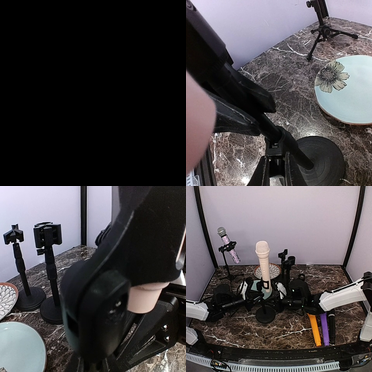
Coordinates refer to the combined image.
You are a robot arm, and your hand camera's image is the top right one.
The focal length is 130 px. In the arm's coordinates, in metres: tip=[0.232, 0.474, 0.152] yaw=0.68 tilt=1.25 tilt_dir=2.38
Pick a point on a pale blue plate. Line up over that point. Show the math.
Pale blue plate: pixel (365, 89)
Spot straight below the gripper: (277, 160)
Error right in the image ≈ 0.153 m
Error up in the image ≈ 0.146 m
Image right, in the arm's axes = (cos(yaw), sin(yaw)) = (cos(0.68), sin(0.68)) = (0.778, 0.629)
Image up, in the arm's axes = (-sin(yaw), cos(yaw)) = (-0.629, 0.778)
Move = error right × image right + error up × image up = 0.153 × (0.778, 0.629) + 0.146 × (-0.629, 0.778) = (0.027, 0.210) m
Goal = tip + move = (0.232, 0.474) + (0.027, 0.210) = (0.259, 0.684) m
Distance to move = √(0.027² + 0.210²) = 0.212 m
Lined up to begin with (within 0.02 m)? 0.212 ≥ 0.02, so no
